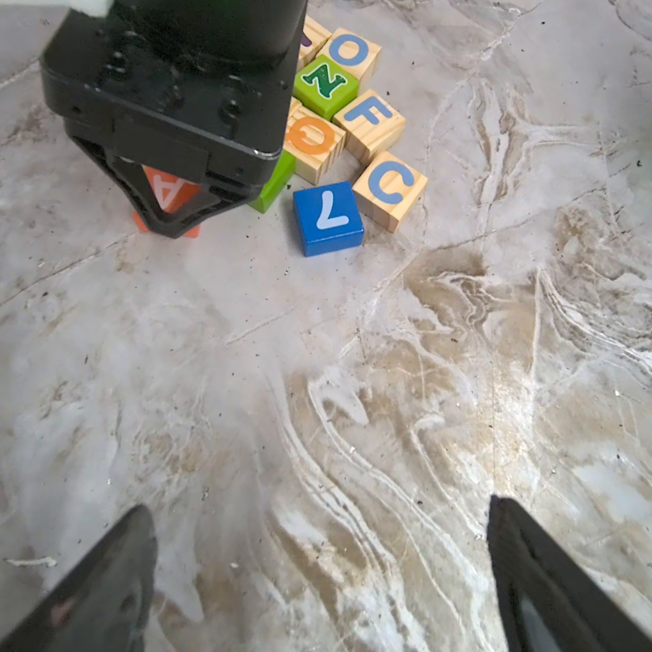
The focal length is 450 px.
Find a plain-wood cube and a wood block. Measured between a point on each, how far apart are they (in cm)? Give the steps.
Plain-wood cube: pixel (315, 139), depth ≈ 23.7 cm
Wood block: pixel (371, 122), depth ≈ 24.4 cm
Offset in the image plane ≈ 3.3 cm
Depth offset = 24.4 − 23.7 = 0.7 cm
Distance = √(offset in the image plane² + depth offset²) = √(3.3² + 0.7²) = 3.4 cm
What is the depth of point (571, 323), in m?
0.224
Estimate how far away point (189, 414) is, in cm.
19.5
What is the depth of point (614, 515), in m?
0.192
